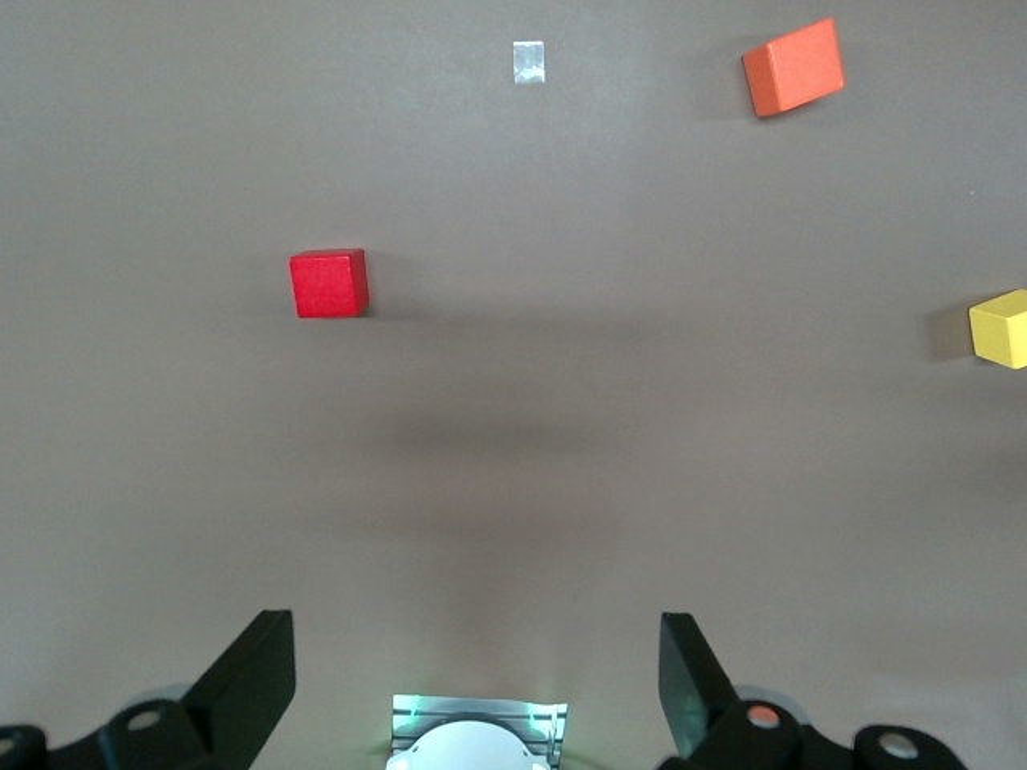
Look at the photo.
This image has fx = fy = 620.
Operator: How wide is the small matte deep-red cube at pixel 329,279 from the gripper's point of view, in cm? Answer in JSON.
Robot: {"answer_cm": 5.8}
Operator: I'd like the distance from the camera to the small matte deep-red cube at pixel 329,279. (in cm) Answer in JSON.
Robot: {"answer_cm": 49.1}
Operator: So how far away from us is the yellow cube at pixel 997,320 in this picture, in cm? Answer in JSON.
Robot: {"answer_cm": 53.3}
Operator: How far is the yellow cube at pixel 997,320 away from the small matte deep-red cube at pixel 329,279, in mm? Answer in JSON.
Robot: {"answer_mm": 565}
